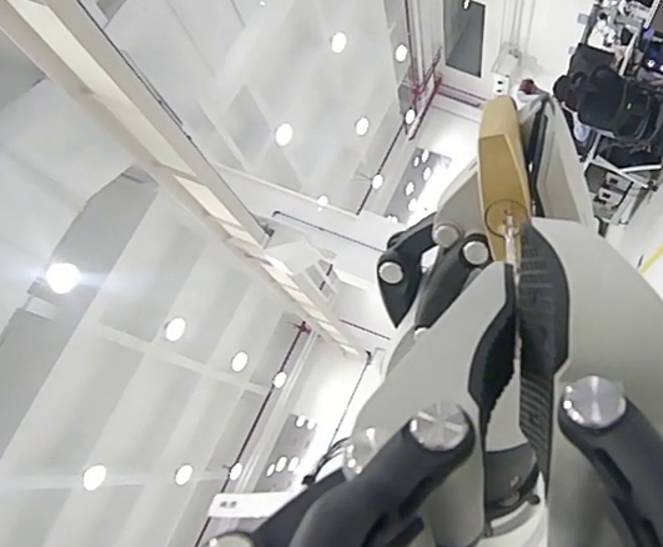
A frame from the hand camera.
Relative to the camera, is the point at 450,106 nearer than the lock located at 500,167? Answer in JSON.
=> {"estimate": false}
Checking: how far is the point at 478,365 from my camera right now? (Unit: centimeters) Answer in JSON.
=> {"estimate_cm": 11.5}
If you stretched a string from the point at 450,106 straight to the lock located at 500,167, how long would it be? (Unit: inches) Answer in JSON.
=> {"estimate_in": 324.0}
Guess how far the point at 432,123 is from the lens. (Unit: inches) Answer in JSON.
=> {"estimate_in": 316.5}
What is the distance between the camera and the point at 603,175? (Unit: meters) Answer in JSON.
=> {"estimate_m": 5.288}
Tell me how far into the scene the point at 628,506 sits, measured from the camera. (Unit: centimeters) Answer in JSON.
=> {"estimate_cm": 8.4}
